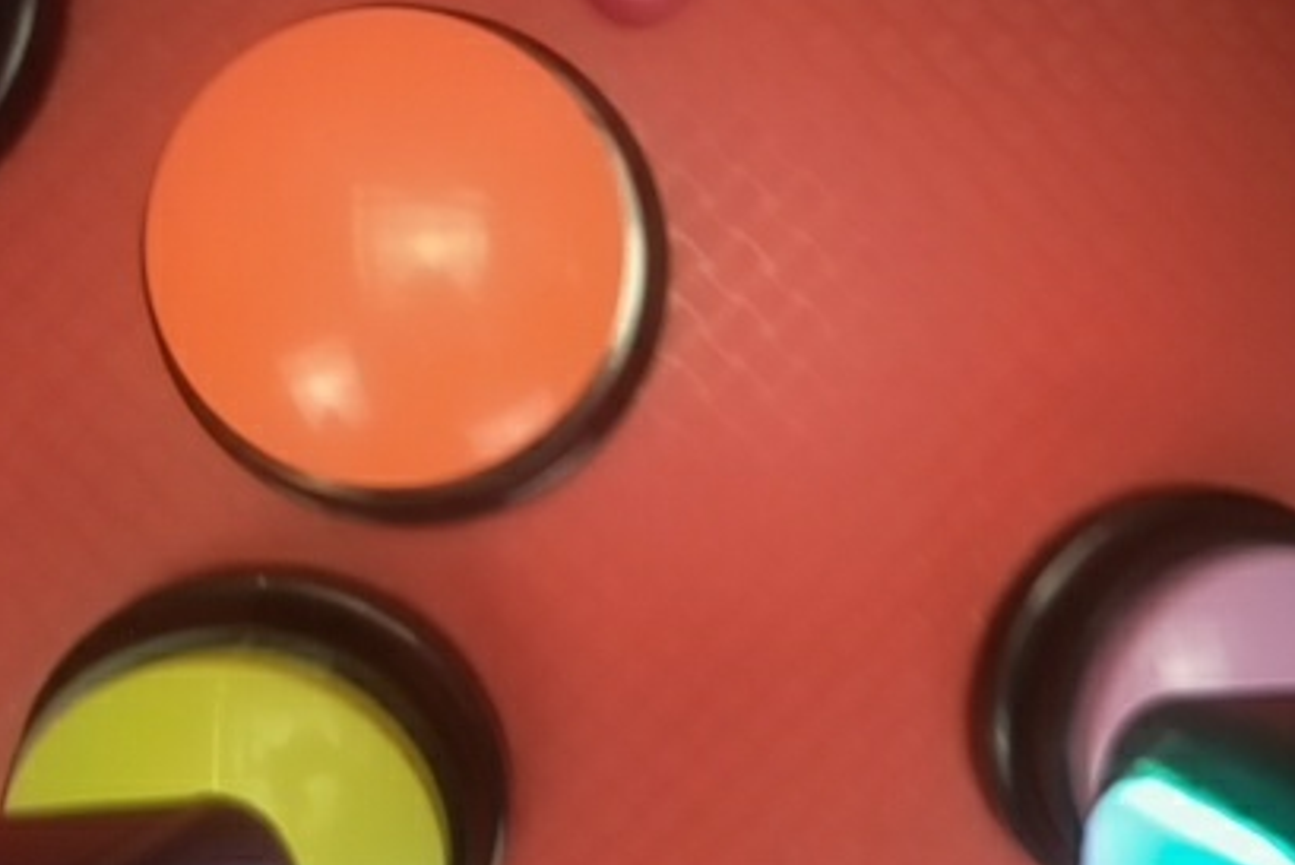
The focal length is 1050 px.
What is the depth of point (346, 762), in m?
0.163
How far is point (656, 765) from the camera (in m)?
0.205
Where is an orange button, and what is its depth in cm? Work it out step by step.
Location: (406, 236)
Opposite edges: (147, 259), (660, 259)
Span in pixels = 660 - 147 = 513 px
Physical span ≈ 7.9 cm
Depth = focal length · physical span / span in pixels = 1050 · 7.9 / 513 = 16.2 cm
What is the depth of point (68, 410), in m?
0.185
